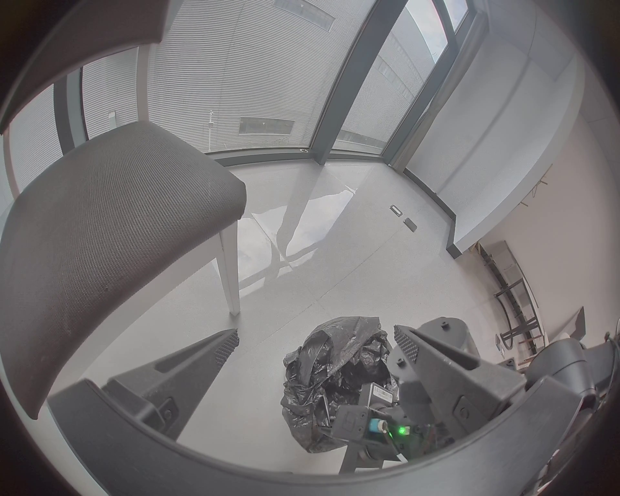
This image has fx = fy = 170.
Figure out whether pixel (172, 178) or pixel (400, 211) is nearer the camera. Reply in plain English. Depth-wise, of pixel (400, 211) and pixel (172, 178), the nearer is pixel (172, 178).
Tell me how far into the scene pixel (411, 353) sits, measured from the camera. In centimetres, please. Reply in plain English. From where the picture was taken, pixel (411, 353) is about 7.3 cm away.
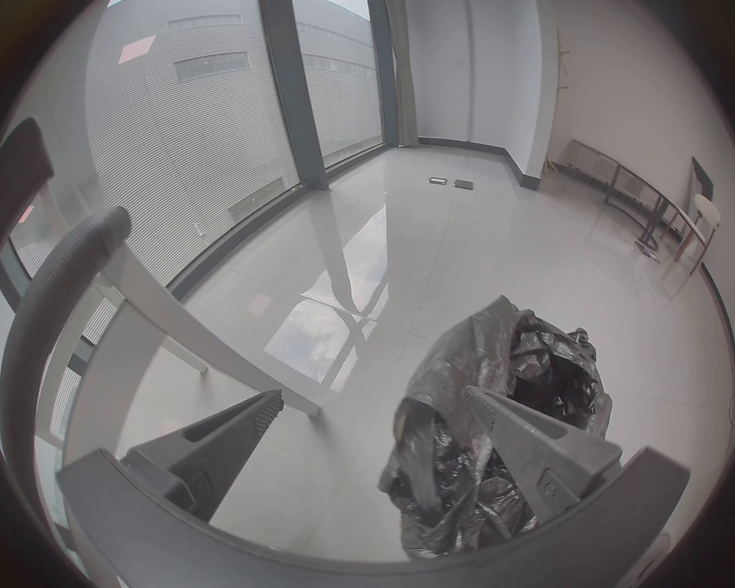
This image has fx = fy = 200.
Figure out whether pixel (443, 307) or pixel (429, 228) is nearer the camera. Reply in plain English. Depth-wise, of pixel (429, 228) and pixel (443, 307), the nearer is pixel (443, 307).
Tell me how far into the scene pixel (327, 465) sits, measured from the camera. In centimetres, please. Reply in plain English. From where the picture was taken, pixel (327, 465) is about 30.2 cm away.
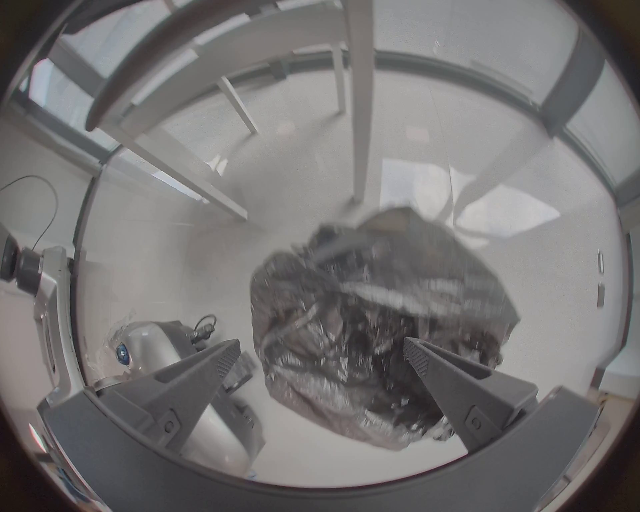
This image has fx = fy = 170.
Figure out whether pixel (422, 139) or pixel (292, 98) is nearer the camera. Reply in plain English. Depth-wise, of pixel (292, 98) and pixel (422, 139), the nearer is pixel (422, 139).
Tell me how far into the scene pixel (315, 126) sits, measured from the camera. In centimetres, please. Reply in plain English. From where the picture was taken, pixel (315, 126) is about 49.9 cm away.
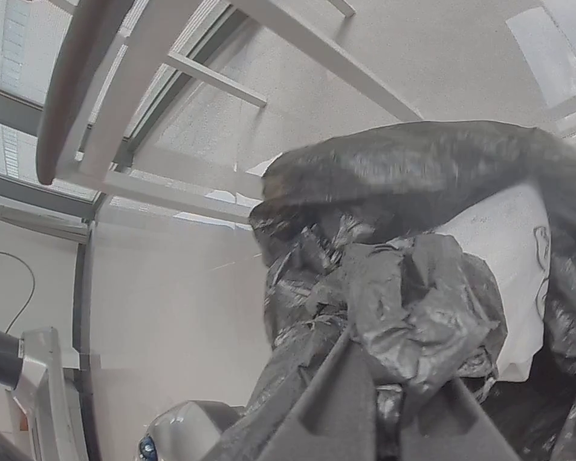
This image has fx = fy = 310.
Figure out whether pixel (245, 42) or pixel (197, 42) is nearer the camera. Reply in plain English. Depth-wise, of pixel (197, 42) and pixel (245, 42), the nearer is pixel (245, 42).
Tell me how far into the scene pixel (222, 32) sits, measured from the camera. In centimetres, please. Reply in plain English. From where the picture was taken, pixel (222, 32) is about 108.4 cm away.
